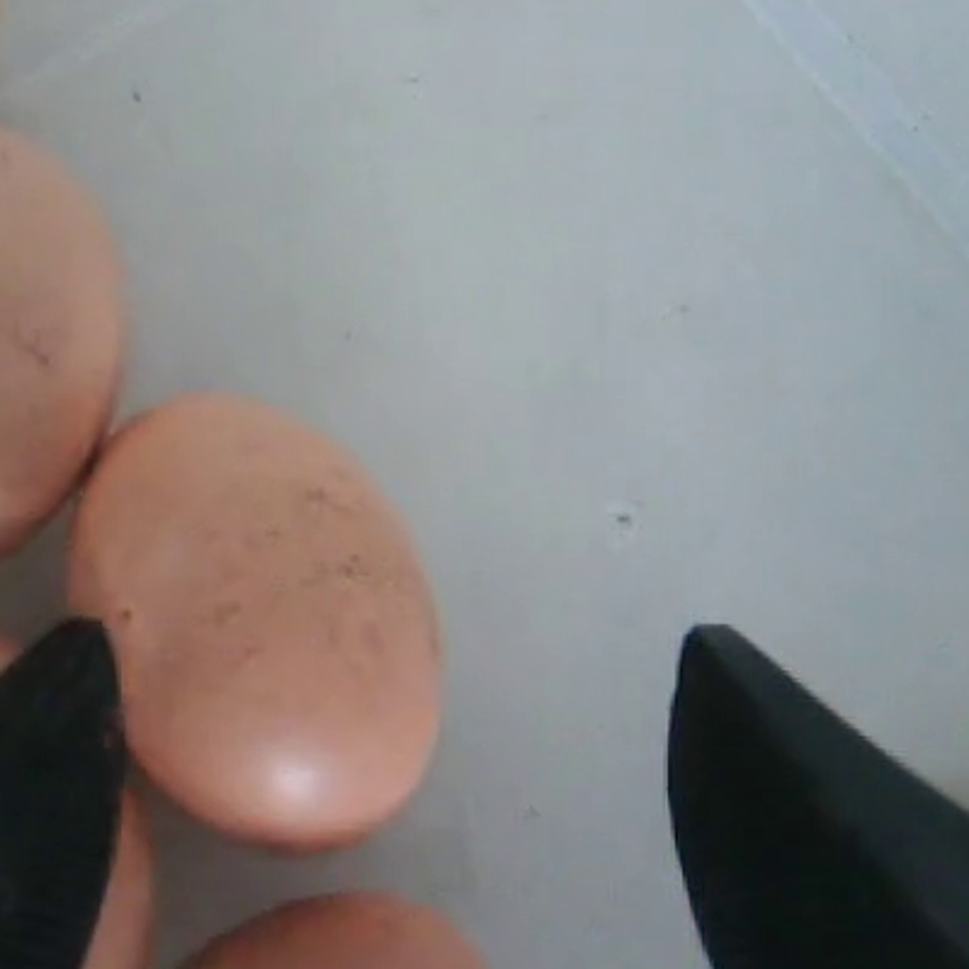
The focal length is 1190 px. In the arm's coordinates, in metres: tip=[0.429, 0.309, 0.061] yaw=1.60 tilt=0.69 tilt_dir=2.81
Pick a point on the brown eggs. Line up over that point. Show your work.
Brown eggs: at (256, 622)
Spot straight below the gripper: (382, 706)
Gap right in the image ≈ -0.014 m
Gap up in the image ≈ 0.008 m
Image right, in the arm's axes = (cos(yaw), sin(yaw)) = (cos(1.60), sin(1.60)) = (-0.029, 1.000)
Image up, in the arm's axes = (-sin(yaw), cos(yaw)) = (-1.000, -0.029)
Move = gap right × image right + gap up × image up = -0.014 × (-0.029, 1.000) + 0.008 × (-1.000, -0.029) = (-0.008, -0.014) m
New position = tip + move = (0.429, 0.309) + (-0.008, -0.014) = (0.421, 0.295) m
Distance to move = √((-0.008)² + (-0.014)²) = 0.016 m
Lined up before the move (within 0.02 m)? 0.016 < 0.02, so yes
